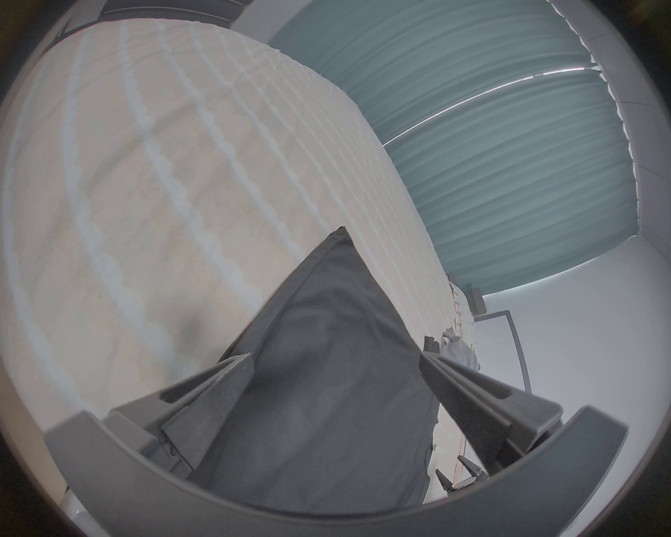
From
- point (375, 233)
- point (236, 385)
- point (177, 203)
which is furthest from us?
point (375, 233)

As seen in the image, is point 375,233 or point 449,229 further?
point 449,229

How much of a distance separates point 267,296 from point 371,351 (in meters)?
0.172

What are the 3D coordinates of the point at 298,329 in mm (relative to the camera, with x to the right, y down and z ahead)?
(-35, 59, 170)

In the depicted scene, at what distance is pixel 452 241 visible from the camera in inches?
57.95

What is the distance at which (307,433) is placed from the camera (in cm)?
13.4

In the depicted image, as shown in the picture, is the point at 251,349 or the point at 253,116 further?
the point at 253,116

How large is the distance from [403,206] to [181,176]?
2.726 ft

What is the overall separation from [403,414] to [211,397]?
1.187 ft

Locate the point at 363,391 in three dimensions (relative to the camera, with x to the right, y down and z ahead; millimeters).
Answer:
(37, 162, 209)

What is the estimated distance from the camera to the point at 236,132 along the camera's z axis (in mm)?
176

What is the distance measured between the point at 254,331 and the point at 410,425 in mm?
378

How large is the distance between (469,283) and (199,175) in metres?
2.145

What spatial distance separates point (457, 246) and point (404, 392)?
1.611 m

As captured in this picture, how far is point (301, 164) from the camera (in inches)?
10.38

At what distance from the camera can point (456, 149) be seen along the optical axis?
1.065m

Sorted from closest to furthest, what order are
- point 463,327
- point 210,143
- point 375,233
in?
point 210,143
point 375,233
point 463,327

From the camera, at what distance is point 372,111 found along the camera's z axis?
3.787 feet

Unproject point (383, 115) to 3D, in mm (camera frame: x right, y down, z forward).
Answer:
(386, -1208, 1140)

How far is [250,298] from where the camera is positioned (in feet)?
0.488

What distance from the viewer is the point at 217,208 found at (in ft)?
0.476

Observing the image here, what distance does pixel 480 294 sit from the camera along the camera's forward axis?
5.064 feet

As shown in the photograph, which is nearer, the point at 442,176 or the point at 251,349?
the point at 251,349
